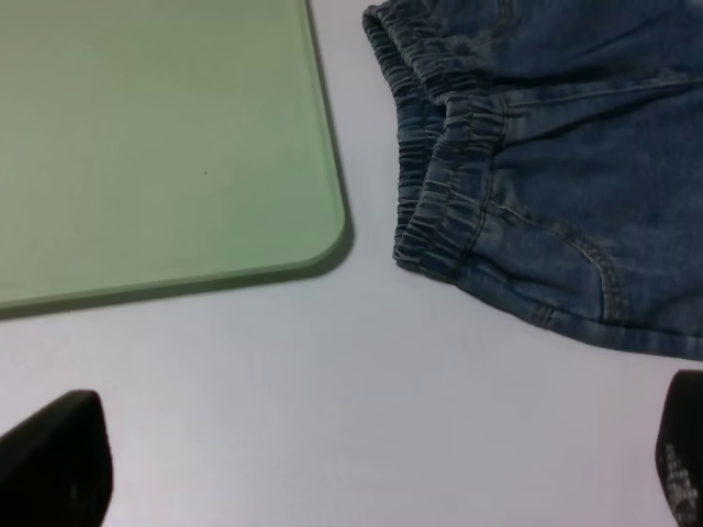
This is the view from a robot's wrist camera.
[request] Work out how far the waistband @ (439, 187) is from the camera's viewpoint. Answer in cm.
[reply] Roughly 40.5 centimeters
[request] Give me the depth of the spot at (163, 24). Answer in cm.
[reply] Roughly 49.1 centimeters
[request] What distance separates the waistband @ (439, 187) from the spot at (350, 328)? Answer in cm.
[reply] Roughly 10.2 centimeters
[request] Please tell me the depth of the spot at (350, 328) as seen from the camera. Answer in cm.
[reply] Roughly 38.4 centimeters
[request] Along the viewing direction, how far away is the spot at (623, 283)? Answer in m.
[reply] Roughly 0.383 meters
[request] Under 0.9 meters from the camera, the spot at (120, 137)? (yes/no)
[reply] Yes
